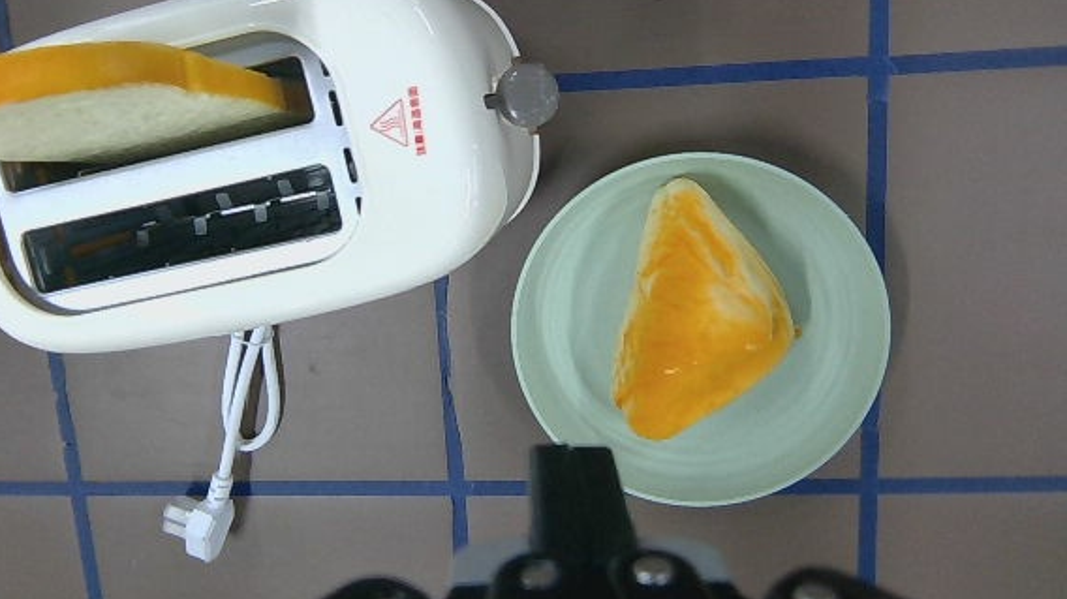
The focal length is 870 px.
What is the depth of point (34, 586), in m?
0.573
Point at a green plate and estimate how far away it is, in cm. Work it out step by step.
Pixel: (784, 429)
Edge pixels: (552, 221), (854, 432)
Apparent span = sqrt((854 - 552)^2 + (432 - 221)^2) = 368 px
True span ≈ 20.0 cm
Distance = focal length * true span / apparent span = 870 * 20.0 / 368 = 47.3 cm
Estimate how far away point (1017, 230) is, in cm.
46.2
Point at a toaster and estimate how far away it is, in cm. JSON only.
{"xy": [337, 211], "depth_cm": 33.1}
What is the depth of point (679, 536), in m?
0.515
